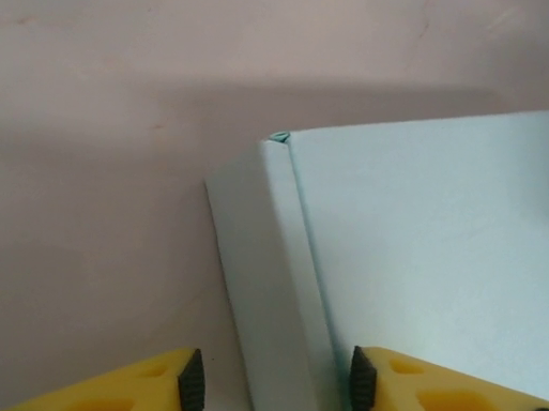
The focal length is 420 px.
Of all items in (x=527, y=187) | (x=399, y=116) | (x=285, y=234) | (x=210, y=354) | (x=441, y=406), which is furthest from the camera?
(x=399, y=116)

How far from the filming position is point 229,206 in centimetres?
11.5

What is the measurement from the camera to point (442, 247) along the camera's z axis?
0.12m

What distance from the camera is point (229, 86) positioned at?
13.7cm

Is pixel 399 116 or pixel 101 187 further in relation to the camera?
pixel 399 116

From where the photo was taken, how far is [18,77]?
0.344 feet

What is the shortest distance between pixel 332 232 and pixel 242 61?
0.07 metres

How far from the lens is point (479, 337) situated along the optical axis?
4.64 inches

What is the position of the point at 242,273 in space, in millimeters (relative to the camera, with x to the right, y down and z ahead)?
(-9, 18, 114)

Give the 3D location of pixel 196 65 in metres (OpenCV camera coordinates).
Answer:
(-0.024, -0.044, 0.132)

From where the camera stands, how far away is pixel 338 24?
167 millimetres

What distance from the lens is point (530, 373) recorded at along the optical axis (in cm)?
12.6

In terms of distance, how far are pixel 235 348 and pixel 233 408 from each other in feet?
0.06

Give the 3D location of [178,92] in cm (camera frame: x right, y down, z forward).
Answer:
(-2.9, -3.4, 12.7)

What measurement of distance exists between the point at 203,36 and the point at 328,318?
0.312 feet

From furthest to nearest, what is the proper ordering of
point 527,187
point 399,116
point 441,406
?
1. point 399,116
2. point 527,187
3. point 441,406

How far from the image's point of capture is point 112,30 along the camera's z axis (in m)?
0.12

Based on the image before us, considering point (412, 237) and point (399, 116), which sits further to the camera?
point (399, 116)

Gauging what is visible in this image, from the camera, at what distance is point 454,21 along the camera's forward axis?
8.28 inches

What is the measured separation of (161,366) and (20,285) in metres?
0.04

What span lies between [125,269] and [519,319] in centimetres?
11.7

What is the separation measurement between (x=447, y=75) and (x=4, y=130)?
183mm

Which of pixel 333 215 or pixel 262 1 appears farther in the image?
pixel 262 1
